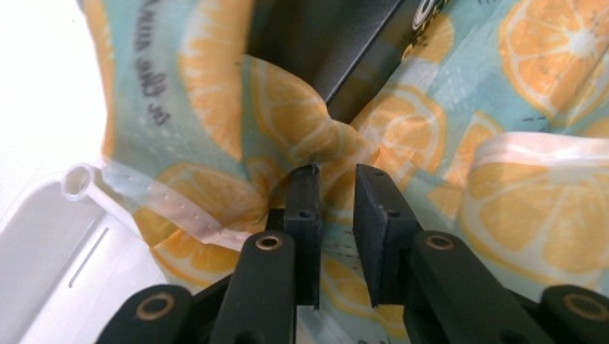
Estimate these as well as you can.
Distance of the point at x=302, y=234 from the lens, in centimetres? 8 cm.
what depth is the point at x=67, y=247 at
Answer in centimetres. 16 cm.
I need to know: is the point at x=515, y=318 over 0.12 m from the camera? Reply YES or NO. NO.
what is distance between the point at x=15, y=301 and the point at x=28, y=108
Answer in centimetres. 13 cm.
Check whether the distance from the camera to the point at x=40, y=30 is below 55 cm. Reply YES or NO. YES.
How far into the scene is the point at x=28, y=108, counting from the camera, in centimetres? 21 cm.
